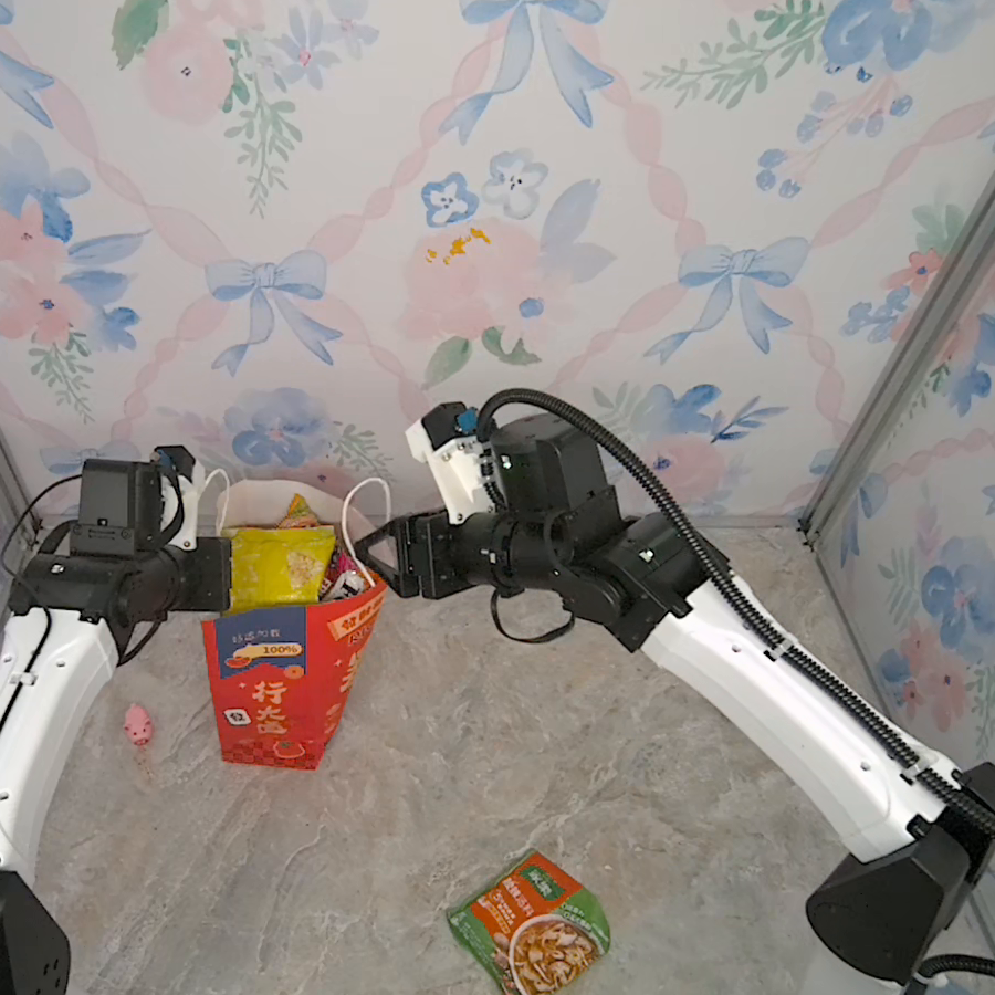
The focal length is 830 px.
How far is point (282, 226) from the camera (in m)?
0.934
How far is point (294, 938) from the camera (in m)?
0.857
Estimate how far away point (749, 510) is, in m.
1.261
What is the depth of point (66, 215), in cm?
92.1
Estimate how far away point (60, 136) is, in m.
0.859
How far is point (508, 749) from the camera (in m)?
0.997
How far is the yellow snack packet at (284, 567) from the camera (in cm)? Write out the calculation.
True size ≈ 8.8 cm
Edges: (284, 526), (284, 608)
Size in pixels = 608 − 526 = 82 px
Depth = focal length × true size / size in pixels = 830 × 8.8 / 82 = 89.1 cm
